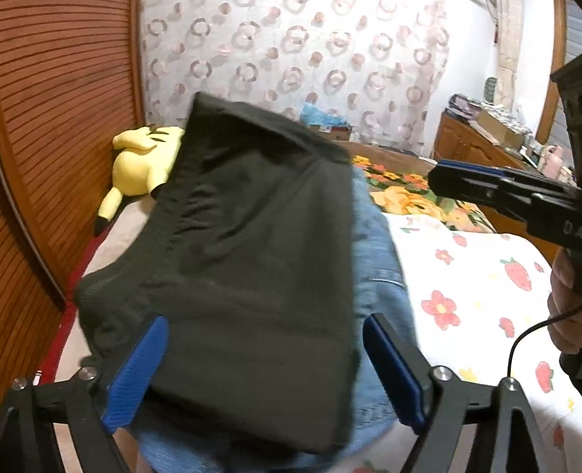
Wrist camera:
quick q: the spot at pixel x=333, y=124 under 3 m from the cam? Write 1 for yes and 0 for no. 1
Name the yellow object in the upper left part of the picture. It is a yellow plush toy.
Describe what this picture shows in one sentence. A robot's wrist camera looks over a bed with dark and blue cloth piled on it, a yellow plush toy and a floral sheet, with black gripper parts at the edges.
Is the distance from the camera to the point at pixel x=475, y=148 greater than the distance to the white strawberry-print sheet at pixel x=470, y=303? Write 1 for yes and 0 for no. 1
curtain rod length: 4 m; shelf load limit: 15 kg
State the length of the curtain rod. The curtain rod is 4 m long.
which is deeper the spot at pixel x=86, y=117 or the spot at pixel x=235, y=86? The spot at pixel x=235, y=86.
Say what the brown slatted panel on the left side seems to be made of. It seems to be made of wood.
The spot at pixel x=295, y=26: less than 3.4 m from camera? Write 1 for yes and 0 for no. 1
